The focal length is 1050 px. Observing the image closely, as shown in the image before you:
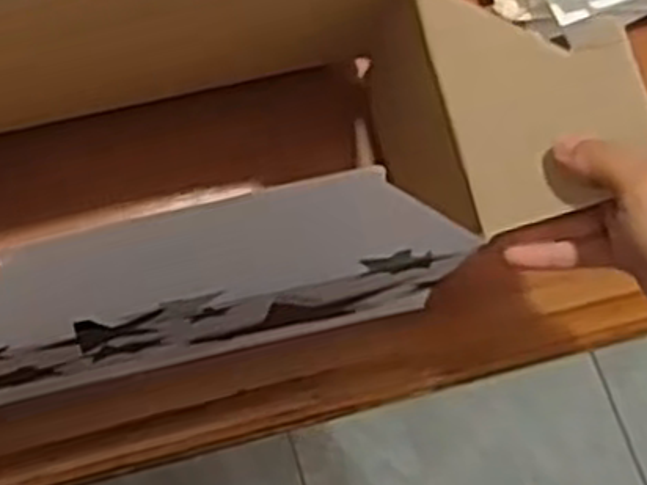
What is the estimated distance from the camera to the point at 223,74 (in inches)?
23.66

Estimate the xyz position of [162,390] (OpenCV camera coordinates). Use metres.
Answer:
(-0.089, 0.081, 0.582)

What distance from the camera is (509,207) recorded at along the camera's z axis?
0.514 m

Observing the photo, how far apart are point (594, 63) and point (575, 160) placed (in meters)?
0.049

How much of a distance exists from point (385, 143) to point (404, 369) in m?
0.133

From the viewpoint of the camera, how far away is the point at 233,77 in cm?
60.3

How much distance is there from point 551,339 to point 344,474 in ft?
2.525

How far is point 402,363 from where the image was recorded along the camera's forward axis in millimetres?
629

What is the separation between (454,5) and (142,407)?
268 millimetres

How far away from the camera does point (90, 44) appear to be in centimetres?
58.1

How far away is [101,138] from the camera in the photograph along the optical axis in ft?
2.011

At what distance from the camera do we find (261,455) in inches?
52.92

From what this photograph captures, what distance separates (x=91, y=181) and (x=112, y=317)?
173 mm

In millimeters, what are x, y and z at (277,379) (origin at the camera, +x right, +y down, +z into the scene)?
(-28, 76, 604)

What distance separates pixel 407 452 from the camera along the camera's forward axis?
1391mm

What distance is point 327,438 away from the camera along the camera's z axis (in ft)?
4.508

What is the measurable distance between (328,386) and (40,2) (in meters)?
0.272

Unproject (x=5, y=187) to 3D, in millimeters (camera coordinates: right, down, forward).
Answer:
(-189, -32, 607)
